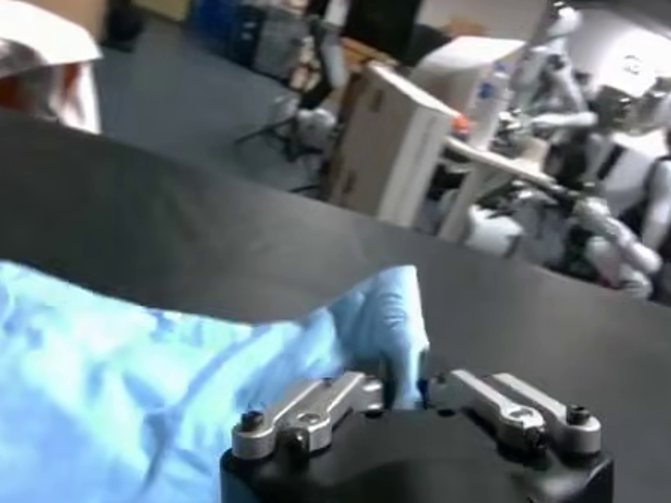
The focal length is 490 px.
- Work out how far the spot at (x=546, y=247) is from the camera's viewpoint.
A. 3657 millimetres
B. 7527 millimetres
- A. 3657 millimetres
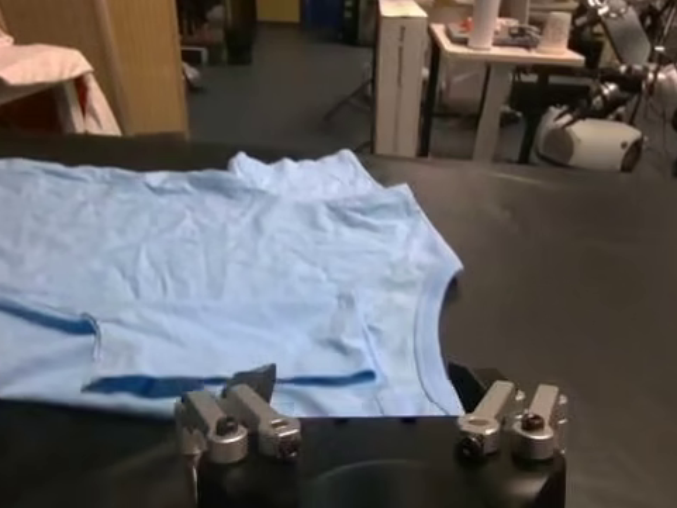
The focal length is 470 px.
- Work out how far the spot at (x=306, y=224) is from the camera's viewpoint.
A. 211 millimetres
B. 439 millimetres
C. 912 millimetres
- B. 439 millimetres
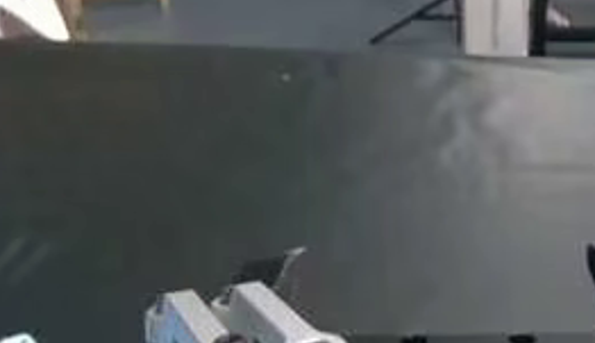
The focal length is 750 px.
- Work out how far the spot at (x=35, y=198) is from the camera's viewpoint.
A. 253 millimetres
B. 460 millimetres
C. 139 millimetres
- B. 460 millimetres
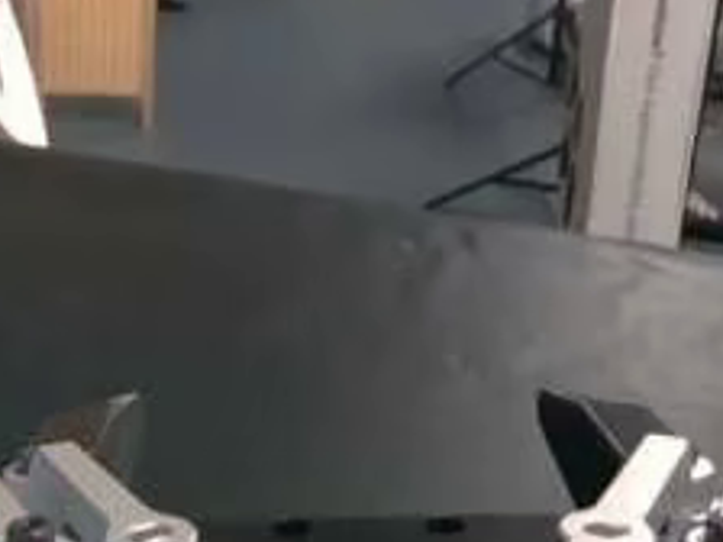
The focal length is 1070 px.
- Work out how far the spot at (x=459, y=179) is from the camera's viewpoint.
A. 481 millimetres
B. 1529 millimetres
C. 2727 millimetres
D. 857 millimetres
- C. 2727 millimetres
